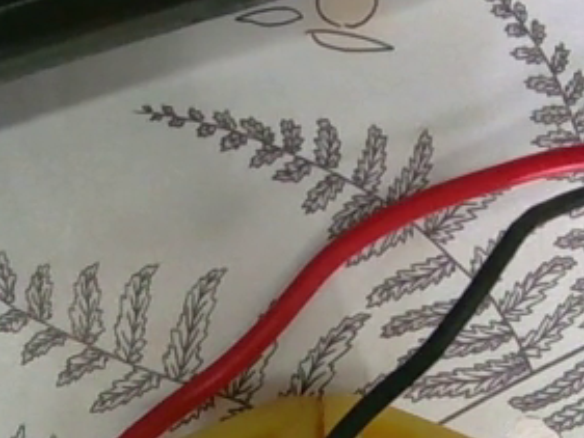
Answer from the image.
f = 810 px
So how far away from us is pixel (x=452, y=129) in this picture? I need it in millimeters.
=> 99
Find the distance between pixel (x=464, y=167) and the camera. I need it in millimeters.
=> 99
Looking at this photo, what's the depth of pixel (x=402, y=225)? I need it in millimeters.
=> 98
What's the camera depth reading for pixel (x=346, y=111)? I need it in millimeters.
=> 98
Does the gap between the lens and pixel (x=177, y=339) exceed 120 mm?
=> no
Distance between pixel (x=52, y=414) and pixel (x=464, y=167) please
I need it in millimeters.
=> 57
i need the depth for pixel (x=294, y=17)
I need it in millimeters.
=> 98
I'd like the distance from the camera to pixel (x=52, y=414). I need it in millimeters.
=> 97
